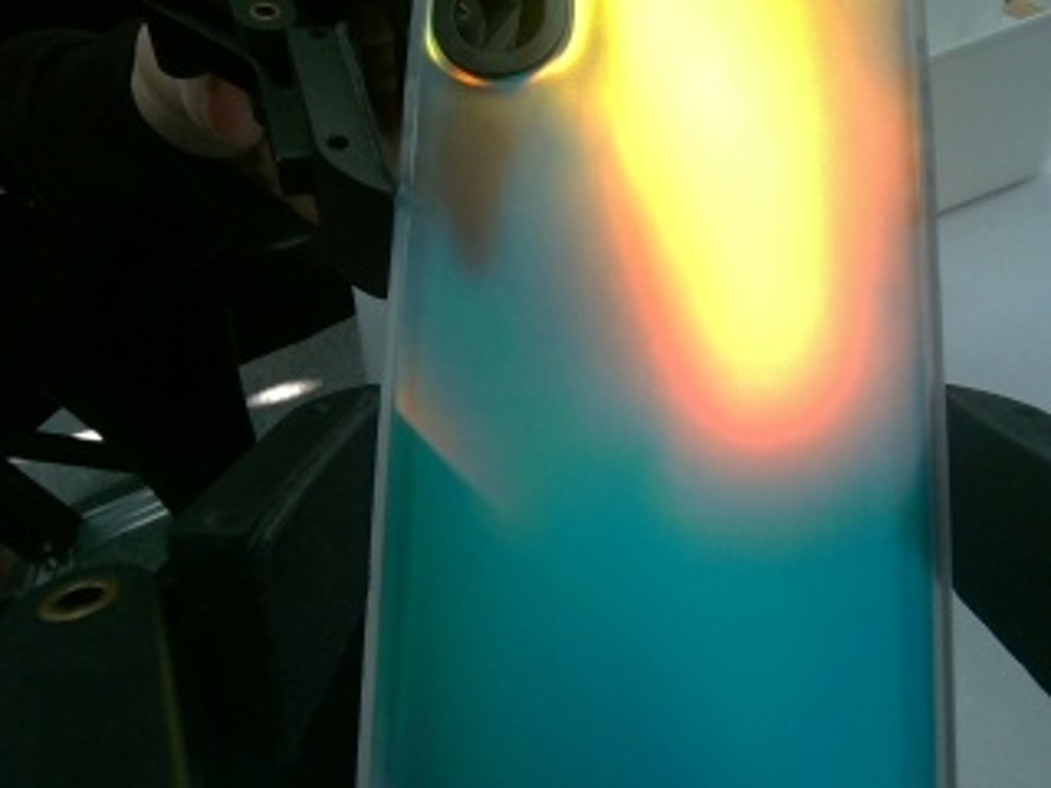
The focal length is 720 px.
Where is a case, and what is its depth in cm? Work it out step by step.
Position in the image: (668, 458)
Opposite edges: (385, 394), (944, 394)
Apparent size = 944 - 385 = 559 px
Actual size: about 6.3 cm
Depth = focal length * actual size / apparent size = 720 * 6.3 / 559 = 8.1 cm
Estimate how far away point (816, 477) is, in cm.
7.8
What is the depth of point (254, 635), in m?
0.060
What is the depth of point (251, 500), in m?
0.063
